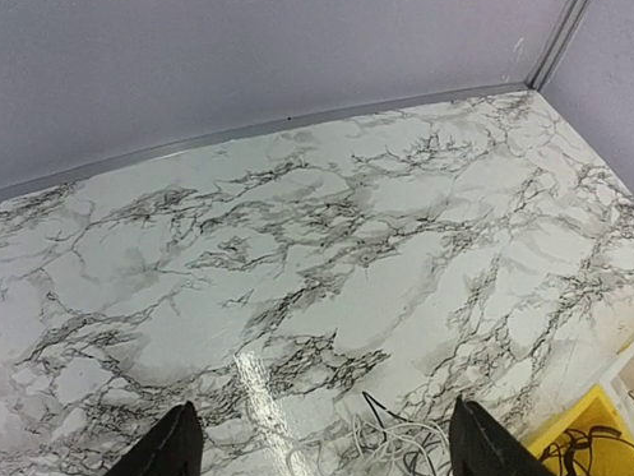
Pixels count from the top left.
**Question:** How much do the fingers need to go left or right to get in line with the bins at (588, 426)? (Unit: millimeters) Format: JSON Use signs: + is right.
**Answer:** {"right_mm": 251}

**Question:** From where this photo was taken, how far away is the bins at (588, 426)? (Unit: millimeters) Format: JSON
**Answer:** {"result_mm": 316}

